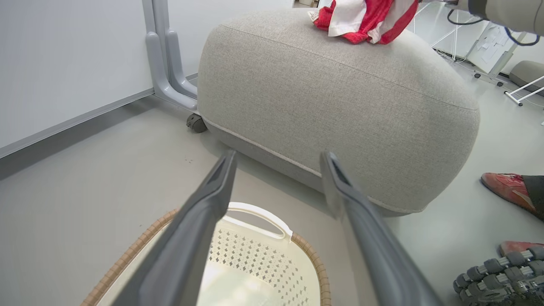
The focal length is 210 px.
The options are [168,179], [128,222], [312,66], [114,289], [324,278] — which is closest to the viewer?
[114,289]

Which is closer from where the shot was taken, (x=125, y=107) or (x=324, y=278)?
(x=324, y=278)

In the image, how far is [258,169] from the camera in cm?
56.5

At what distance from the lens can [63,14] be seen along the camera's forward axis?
0.372 m

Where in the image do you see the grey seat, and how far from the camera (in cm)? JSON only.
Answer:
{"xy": [340, 98], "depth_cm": 34.2}

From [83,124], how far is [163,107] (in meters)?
0.222

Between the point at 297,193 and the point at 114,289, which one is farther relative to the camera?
the point at 297,193

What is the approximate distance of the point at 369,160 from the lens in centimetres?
36.4

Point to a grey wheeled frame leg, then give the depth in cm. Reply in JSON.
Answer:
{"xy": [176, 63], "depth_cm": 65.4}

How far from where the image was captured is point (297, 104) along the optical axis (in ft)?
1.223

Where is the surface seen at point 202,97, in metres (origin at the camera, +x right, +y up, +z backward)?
(-0.158, 0.112, -0.477)

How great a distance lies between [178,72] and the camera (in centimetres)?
67.0

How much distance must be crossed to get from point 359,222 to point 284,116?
334mm

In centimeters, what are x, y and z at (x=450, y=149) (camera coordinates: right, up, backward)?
(28.4, -0.5, -32.1)

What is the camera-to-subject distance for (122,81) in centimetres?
53.8

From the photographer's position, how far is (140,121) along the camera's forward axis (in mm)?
619

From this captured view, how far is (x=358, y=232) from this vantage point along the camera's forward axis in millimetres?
69

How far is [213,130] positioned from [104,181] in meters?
0.263

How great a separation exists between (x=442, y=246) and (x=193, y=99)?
79.3 cm
